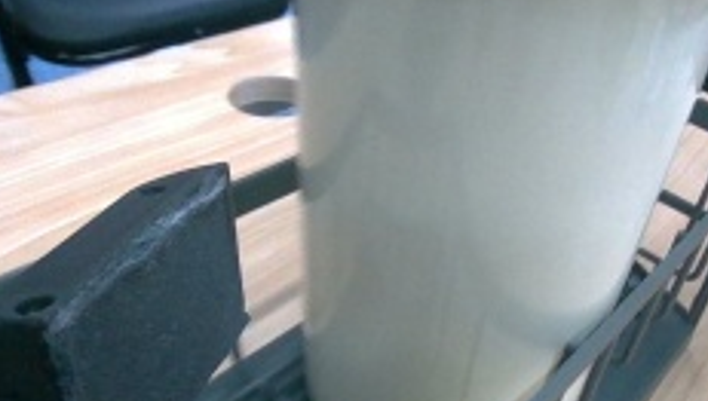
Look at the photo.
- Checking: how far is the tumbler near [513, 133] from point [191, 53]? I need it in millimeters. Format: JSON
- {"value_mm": 368}
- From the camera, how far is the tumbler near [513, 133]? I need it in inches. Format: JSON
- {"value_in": 4.6}
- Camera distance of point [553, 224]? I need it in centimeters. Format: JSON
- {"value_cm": 12.7}
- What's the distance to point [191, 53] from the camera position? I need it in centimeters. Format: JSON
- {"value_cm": 45.0}
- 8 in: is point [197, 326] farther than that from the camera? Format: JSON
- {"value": false}
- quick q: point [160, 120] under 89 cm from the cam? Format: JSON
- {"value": true}
